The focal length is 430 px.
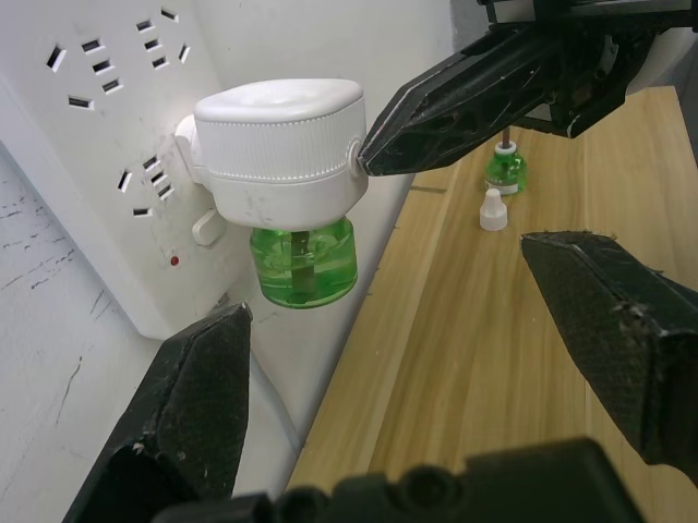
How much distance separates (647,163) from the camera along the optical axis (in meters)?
0.41

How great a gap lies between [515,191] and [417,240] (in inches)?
4.31

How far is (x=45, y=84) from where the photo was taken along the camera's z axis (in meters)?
0.11

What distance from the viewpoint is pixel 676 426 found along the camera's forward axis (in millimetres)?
65

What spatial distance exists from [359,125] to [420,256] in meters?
0.25

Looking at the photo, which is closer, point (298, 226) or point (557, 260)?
point (557, 260)

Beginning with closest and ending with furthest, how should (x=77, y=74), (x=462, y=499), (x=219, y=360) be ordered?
(x=462, y=499)
(x=219, y=360)
(x=77, y=74)

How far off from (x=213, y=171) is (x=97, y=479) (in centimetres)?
10.1

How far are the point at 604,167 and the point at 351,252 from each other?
0.37 m

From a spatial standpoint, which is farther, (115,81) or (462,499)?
(115,81)

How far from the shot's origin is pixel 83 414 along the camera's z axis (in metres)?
0.15

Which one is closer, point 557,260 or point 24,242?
point 557,260

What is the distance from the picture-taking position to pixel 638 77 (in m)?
0.15

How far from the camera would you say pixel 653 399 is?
0.215 ft

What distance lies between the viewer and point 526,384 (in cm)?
27.5

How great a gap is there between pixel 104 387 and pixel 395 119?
144 millimetres

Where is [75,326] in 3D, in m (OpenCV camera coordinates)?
(-0.096, 0.022, 0.149)

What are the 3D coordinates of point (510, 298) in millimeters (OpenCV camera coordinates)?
(123, 25, 325)

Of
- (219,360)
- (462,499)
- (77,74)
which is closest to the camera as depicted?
(462,499)

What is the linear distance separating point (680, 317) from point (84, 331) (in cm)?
17.0

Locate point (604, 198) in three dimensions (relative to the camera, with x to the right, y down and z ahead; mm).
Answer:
(230, -59, 382)

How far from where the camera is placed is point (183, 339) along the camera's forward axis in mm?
85

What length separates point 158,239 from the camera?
14.9 cm
